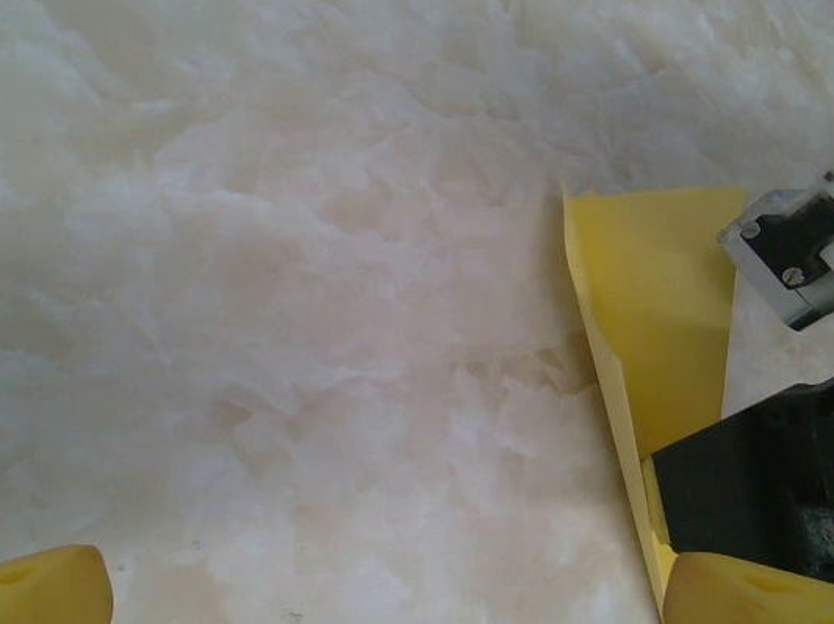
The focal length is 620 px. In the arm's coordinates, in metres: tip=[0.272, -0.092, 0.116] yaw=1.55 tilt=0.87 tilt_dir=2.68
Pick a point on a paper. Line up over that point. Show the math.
Paper: pixel (651, 272)
Going straight down, the gripper lands at: (229, 565)
Error right in the picture ≈ 0.167 m
Error up in the picture ≈ 0.119 m
Picture right, in the arm's axes = (cos(yaw), sin(yaw)) = (cos(1.55), sin(1.55)) = (0.021, 1.000)
Picture up, in the arm's axes = (-sin(yaw), cos(yaw)) = (-1.000, 0.021)
Move = error right * picture right + error up * picture up = 0.167 * (0.021, 1.000) + 0.119 * (-1.000, 0.021) = (-0.115, 0.169) m
Goal = tip + move = (0.272, -0.092) + (-0.115, 0.169) = (0.157, 0.077) m
Distance to move = sqrt((-0.115)^2 + 0.169^2) = 0.204 m
Lined up before the move (within 0.02 m)? 0.204 >= 0.02, so no
